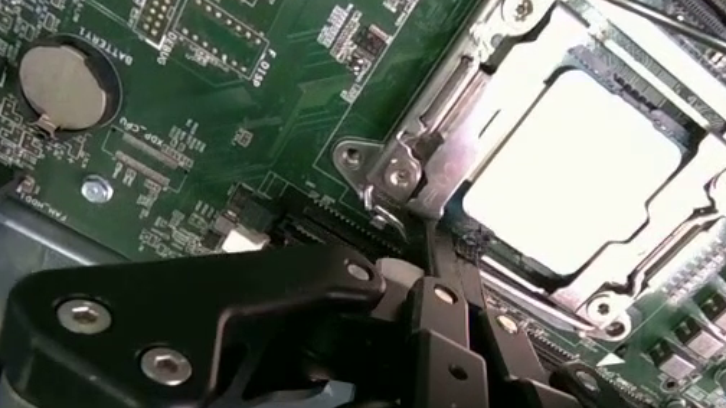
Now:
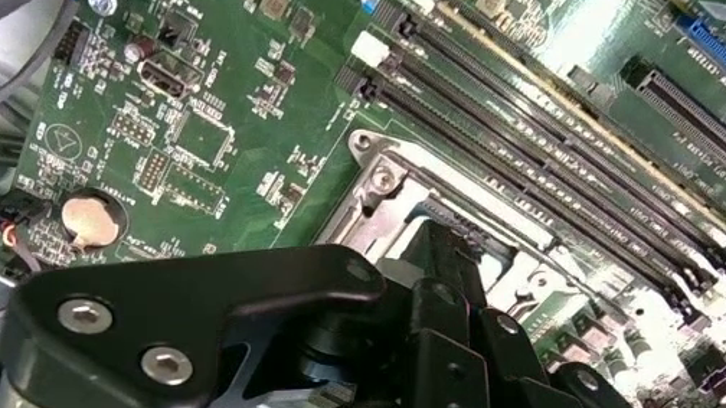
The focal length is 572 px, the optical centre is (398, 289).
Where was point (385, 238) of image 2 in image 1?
[512, 109]
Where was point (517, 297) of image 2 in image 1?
[692, 209]
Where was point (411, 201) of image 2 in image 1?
[558, 47]
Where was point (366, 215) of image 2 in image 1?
[487, 71]
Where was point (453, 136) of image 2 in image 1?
out of view
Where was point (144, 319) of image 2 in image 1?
on the gripper
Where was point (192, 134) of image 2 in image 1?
out of view
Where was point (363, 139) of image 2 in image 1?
out of view
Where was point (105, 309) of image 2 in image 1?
on the gripper
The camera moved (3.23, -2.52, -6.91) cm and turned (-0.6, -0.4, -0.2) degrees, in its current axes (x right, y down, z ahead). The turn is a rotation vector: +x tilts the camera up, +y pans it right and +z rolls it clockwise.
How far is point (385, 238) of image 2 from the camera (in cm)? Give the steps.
Same point in image 1: (512, 109)
Lens distortion: small
Without the rotation = (512, 109) rotated by (0.6, 0.4, 0.2) degrees = (517, 103)
Disparity in y = 103 - 238 = -135 px
Pixels from centre = 103 - 289 = -186 px
Depth = (focal length · move down - pixels from centre · move ahead) / disparity = (572 · (-2.52) - (-186) · (-6.91)) / (-135) = (-1441.44 - 1285.26) / (-135) = -2726.7 / (-135) = 20.2 cm
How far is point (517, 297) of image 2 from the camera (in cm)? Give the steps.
Same point in image 1: (692, 209)
Lens distortion: small
Without the rotation = (692, 209) rotated by (0.6, 0.4, 0.2) degrees = (698, 204)
Disparity in x = 698 - 517 = 181 px
Pixels from centre = 698 - 398 = 300 px
Depth = (focal length · move right - pixels from centre · move ahead) / disparity = (572 · 3.23 - 300 · (-6.91)) / 181 = (1847.56 - (-2073)) / 181 = 3920.56 / 181 = 21.7 cm
